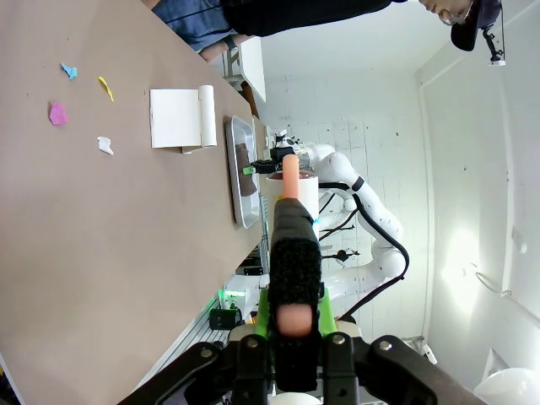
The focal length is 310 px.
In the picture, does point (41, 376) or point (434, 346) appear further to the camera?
point (434, 346)

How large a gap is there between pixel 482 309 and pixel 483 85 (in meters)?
2.006

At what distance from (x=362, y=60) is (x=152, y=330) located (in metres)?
3.735

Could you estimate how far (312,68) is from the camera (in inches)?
143.16

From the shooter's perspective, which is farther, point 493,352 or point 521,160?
point 493,352

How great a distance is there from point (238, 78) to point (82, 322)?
1479 mm

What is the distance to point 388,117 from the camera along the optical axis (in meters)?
3.621

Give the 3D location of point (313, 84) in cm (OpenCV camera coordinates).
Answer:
(56.0, -159.1, 375.4)

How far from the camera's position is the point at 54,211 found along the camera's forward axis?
26.2 cm

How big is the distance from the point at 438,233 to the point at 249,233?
3.148 metres

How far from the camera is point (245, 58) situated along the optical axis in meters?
1.266

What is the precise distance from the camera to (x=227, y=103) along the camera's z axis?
36.97 inches

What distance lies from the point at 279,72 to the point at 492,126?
2715 millimetres

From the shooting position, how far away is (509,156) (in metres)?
1.818

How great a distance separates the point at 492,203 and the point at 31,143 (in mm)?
2852

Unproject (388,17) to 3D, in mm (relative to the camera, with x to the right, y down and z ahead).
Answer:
(1107, -1778, 2341)

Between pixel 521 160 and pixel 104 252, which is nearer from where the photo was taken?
pixel 104 252

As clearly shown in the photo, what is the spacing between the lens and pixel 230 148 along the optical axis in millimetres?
895

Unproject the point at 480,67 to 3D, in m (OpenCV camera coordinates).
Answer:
(1.780, -1.186, 1.971)

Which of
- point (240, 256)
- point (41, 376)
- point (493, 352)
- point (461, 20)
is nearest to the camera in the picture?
point (41, 376)

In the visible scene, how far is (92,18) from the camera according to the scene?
30.2cm

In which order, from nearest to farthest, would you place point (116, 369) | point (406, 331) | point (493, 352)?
point (116, 369)
point (493, 352)
point (406, 331)

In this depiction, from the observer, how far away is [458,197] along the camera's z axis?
278.7cm
